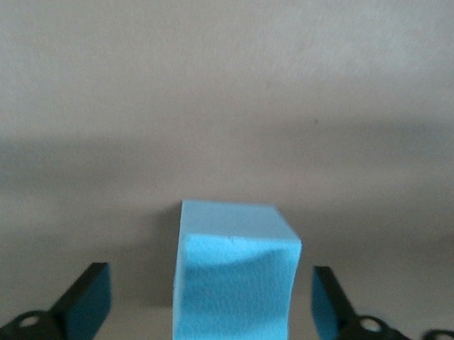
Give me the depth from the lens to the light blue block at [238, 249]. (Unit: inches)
6.0
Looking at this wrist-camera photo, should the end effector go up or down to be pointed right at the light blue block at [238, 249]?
up
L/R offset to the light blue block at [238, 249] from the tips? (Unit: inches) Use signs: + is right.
+0.5
